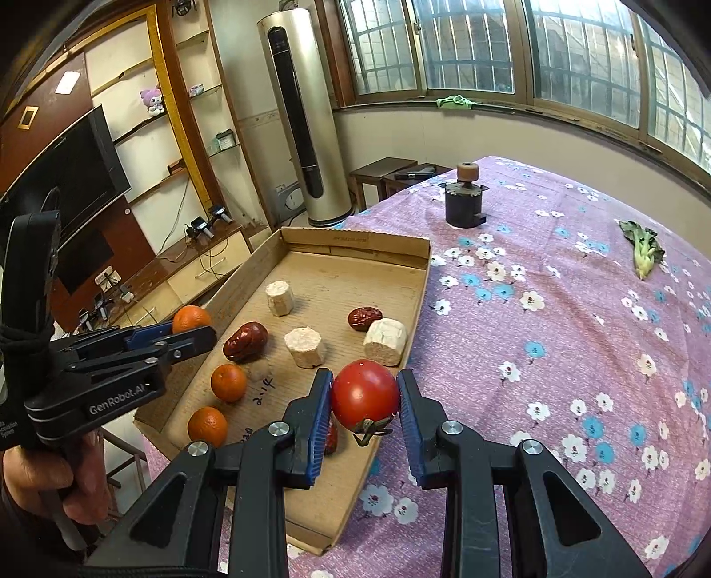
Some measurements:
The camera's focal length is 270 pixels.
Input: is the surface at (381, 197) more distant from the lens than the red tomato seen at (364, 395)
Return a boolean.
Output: true
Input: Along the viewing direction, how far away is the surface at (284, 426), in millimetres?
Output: Around 78mm.
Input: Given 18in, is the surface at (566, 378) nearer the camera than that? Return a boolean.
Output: true
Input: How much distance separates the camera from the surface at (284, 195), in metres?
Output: The camera is 2.078m from the surface at (284, 195).
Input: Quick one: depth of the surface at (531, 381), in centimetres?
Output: Somewhere near 19.6cm.
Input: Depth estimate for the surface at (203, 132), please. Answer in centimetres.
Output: 137.0cm.
